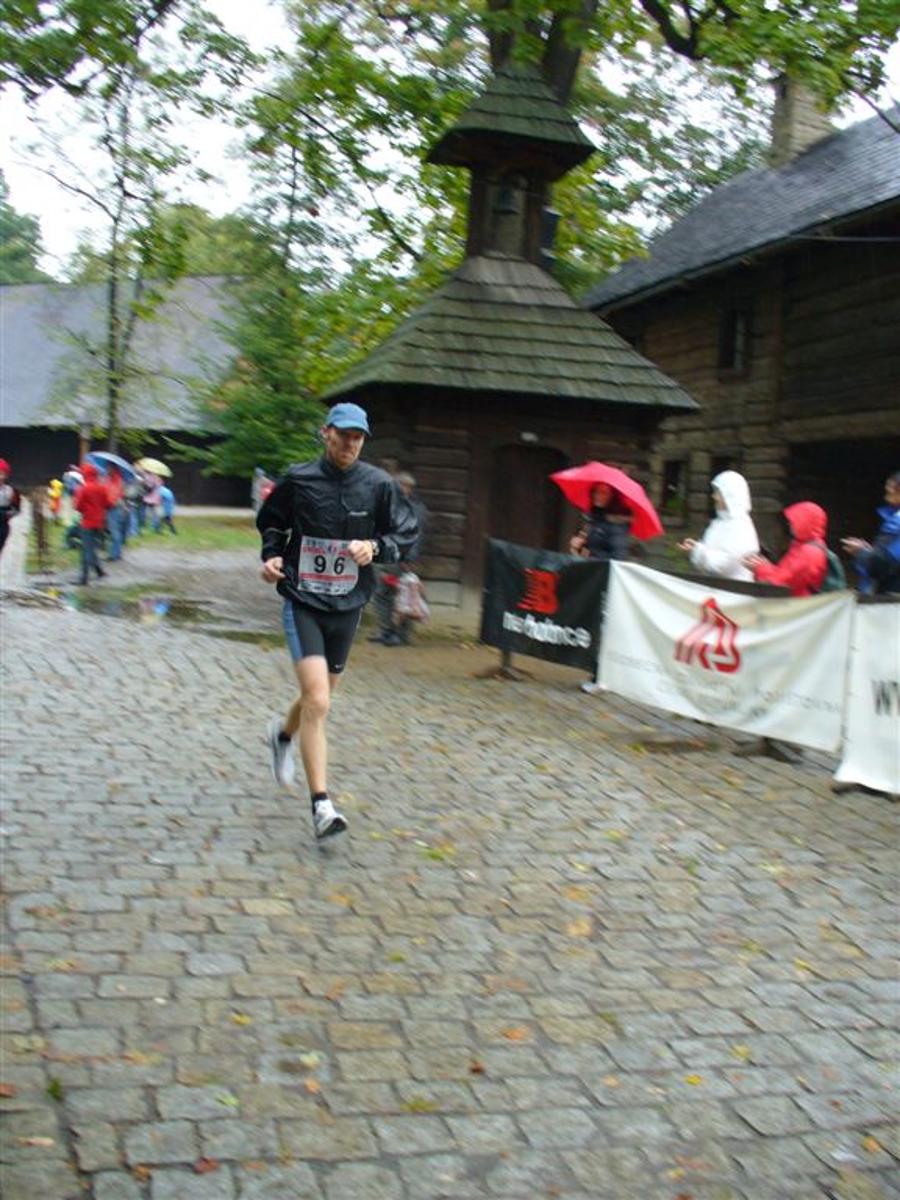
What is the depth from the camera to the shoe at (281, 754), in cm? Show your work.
Edges: (276, 722), (287, 787)
True size across the line of sight ≈ 28.6 cm
Size in pixels = √((287 - 276)² + (787 - 722)²) = 66 px
Focal length ≈ 1280 px
Distance = focal length × true size / size in pixels = 1280 × 28.6 / 66 = 554.7 cm
